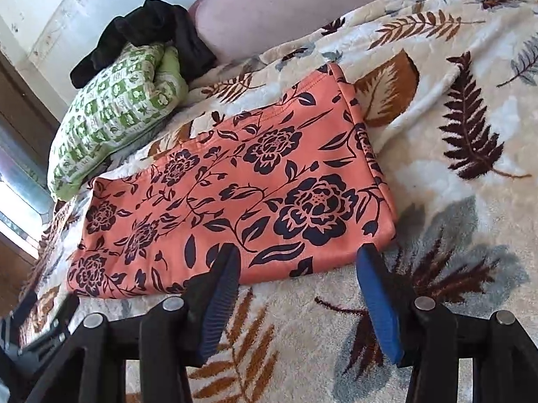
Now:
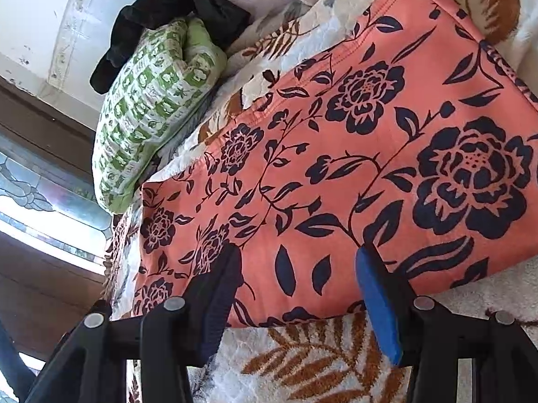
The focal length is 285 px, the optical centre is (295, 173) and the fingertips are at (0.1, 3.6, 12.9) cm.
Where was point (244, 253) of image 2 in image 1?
[167, 240]
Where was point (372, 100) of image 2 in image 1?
[276, 152]
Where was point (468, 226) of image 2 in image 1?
[303, 236]
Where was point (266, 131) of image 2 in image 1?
[202, 159]
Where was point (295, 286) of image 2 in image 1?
[195, 262]
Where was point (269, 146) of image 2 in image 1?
[200, 170]
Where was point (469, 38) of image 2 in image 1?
[350, 121]
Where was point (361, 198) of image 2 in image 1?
[246, 212]
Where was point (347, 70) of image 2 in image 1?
[269, 127]
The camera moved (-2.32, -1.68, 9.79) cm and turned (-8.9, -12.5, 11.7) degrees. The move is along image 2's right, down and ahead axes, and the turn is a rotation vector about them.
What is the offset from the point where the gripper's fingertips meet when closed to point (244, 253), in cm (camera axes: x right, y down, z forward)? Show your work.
In image 1: (167, 240)
Lens distortion: too large to triangulate
Depth ~ 21.2 cm
Right of the camera ~ -3.9 cm
Down from the camera ~ 6.2 cm
Offset = (right, down, depth) - fingertips = (-3.9, 6.2, 21.2) - (0.1, 3.6, 12.9) = (-4.0, 2.6, 8.3) cm
Between the fingers? no
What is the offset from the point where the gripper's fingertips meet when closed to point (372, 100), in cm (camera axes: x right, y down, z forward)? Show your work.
In image 1: (276, 152)
Lens distortion: too large to triangulate
Depth ~ 21.1 cm
Right of the camera ~ 6.0 cm
Down from the camera ~ -5.7 cm
Offset = (right, down, depth) - fingertips = (6.0, -5.7, 21.1) - (0.1, 3.6, 12.9) = (5.9, -9.3, 8.2) cm
Between the fingers? no
